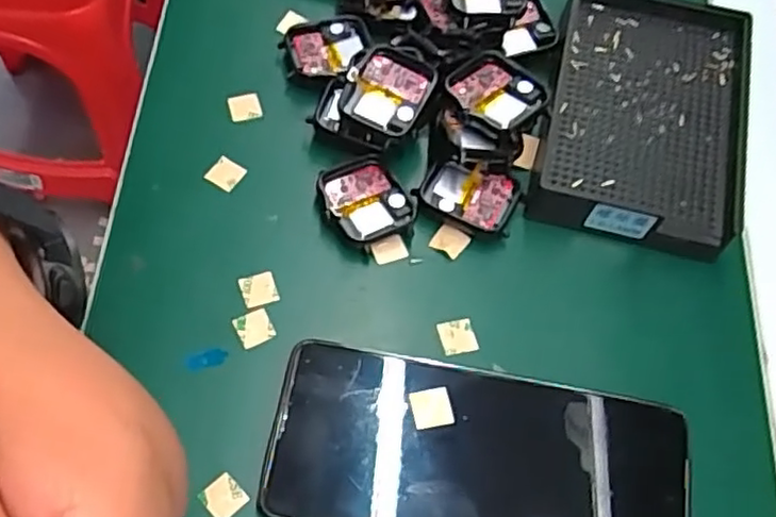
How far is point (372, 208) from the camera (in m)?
0.323
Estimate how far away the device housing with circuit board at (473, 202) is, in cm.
33.0
